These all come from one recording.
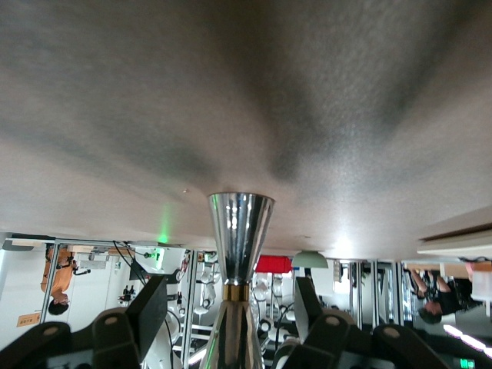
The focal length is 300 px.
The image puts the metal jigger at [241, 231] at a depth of 15.8 cm.
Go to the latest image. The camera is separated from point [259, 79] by 6.0 cm.
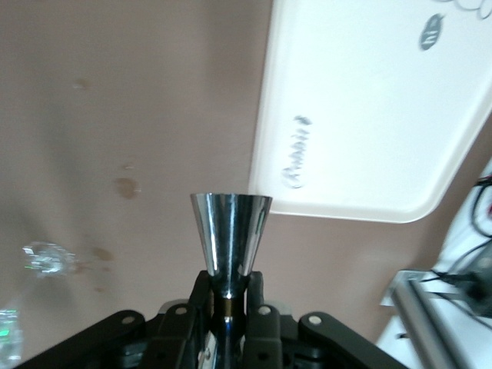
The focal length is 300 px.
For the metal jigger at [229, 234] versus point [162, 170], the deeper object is point [162, 170].
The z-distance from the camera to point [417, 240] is 39.5 cm.
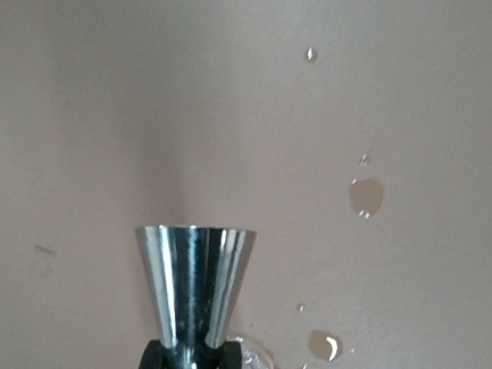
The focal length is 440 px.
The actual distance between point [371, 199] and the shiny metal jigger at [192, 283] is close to 25.5 cm.
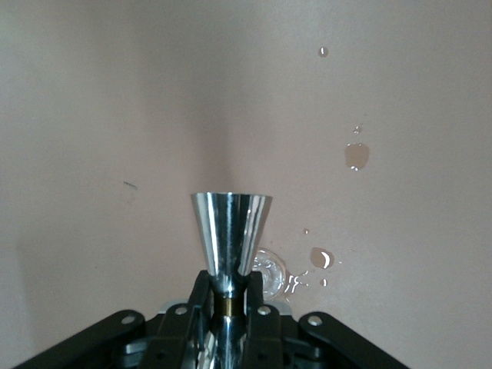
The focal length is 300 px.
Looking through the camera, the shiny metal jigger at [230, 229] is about 13.1 cm away.
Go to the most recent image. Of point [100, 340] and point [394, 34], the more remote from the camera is point [394, 34].
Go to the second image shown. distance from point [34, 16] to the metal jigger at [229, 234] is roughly 27.2 cm
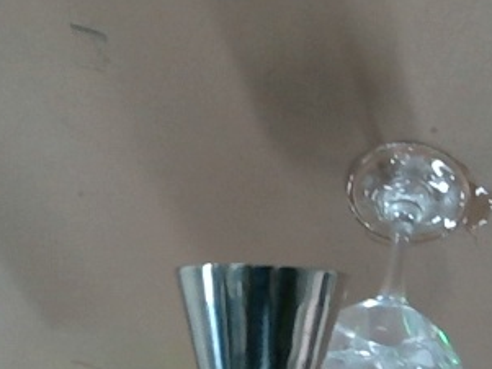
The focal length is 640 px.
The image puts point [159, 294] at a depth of 47.4 cm.
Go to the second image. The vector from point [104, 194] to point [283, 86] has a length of 24.1 cm.
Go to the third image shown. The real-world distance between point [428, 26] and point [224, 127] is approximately 17.7 cm.
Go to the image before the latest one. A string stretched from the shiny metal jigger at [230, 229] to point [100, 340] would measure 6.2 cm.
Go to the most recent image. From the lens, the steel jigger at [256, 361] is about 12.9 cm away.
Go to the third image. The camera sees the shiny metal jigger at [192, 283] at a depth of 12.9 cm.
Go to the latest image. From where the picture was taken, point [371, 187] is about 35.6 cm away.
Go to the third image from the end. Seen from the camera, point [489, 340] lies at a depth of 34.7 cm.
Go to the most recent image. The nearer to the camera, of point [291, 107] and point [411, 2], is point [411, 2].
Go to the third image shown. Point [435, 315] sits 35.0 cm from the camera.
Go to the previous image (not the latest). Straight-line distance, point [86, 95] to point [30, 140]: 9.8 cm.
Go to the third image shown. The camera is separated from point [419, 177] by 35.5 cm.
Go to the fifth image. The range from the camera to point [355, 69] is 31.7 cm.
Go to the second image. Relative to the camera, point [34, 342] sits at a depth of 53.2 cm.
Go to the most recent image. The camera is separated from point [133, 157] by 39.5 cm.
